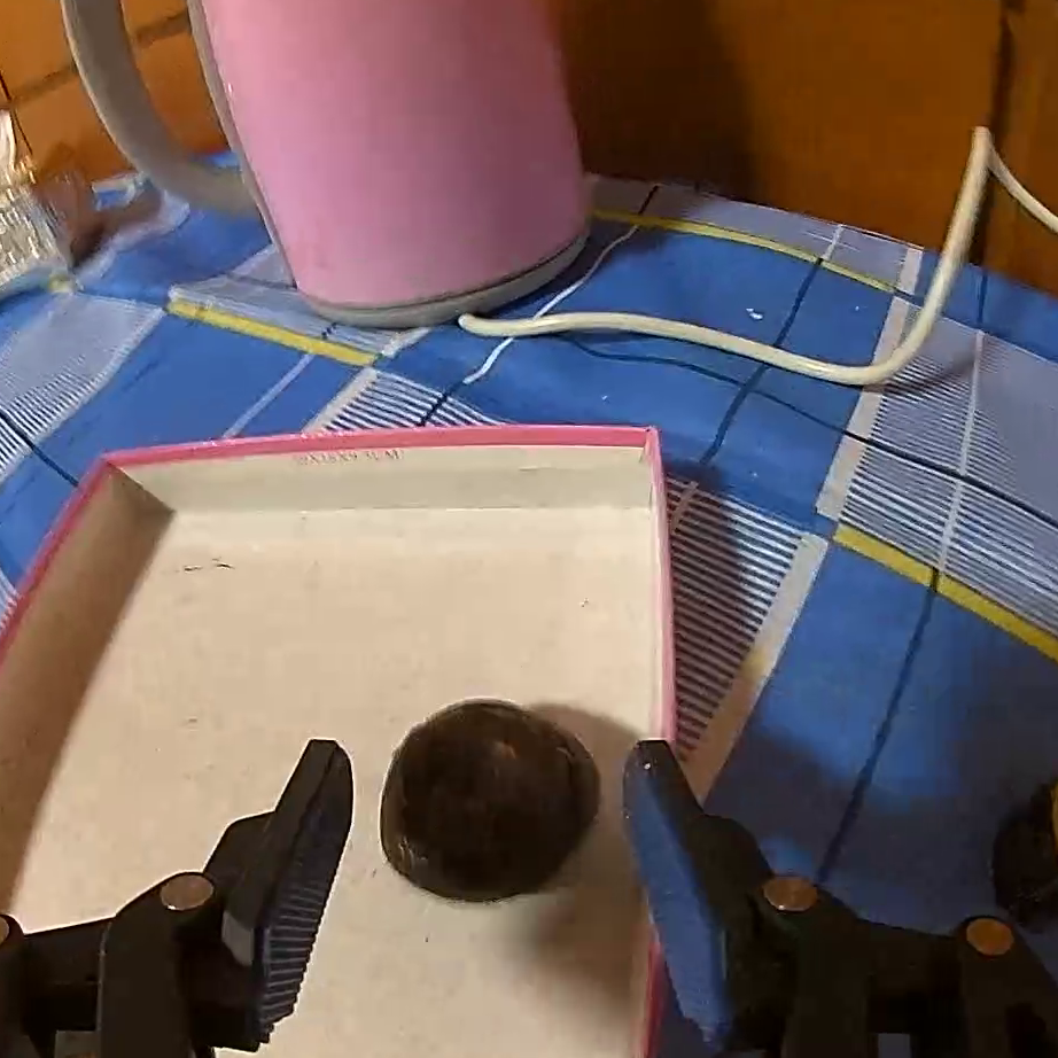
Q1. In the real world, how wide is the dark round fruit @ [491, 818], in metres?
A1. 0.042 metres

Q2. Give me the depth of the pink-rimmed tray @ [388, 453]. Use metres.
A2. 0.201 metres

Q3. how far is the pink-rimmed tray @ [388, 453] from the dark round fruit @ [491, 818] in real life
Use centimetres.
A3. 11.2 centimetres

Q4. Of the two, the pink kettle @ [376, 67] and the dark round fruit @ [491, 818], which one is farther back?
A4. The pink kettle

